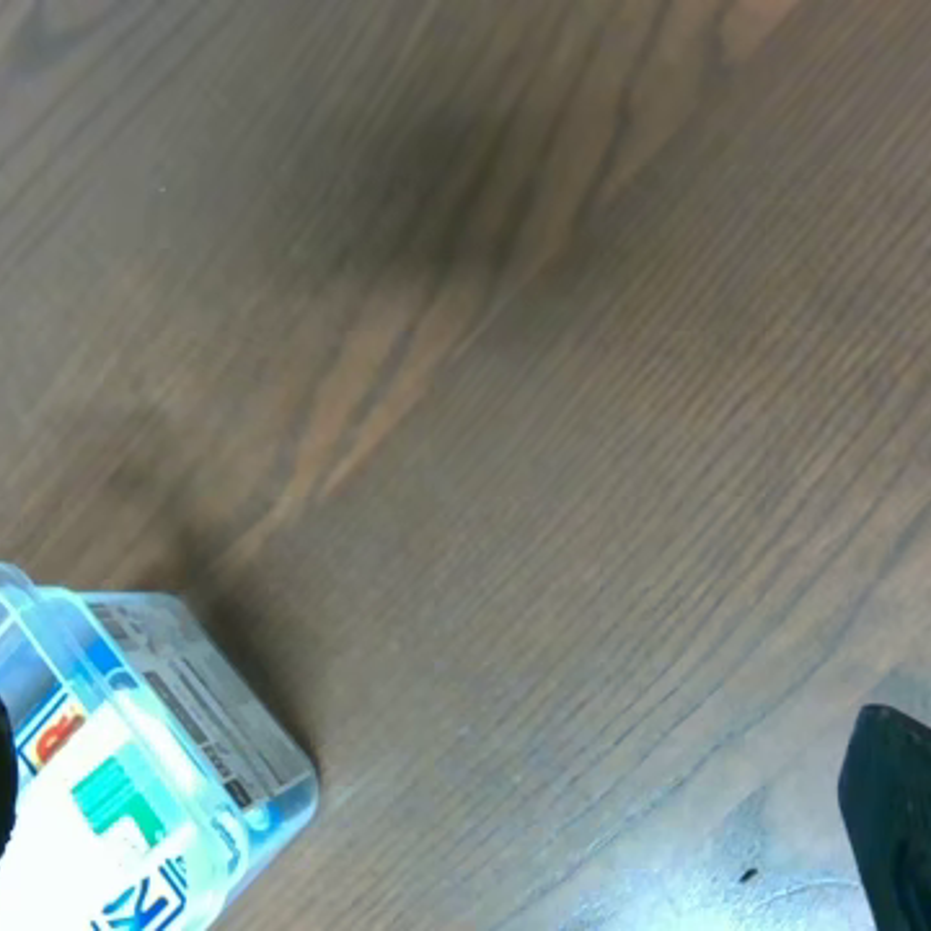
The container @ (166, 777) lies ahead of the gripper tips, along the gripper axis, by 5 in.
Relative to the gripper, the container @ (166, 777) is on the left.
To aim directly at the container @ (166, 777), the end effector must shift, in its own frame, down.
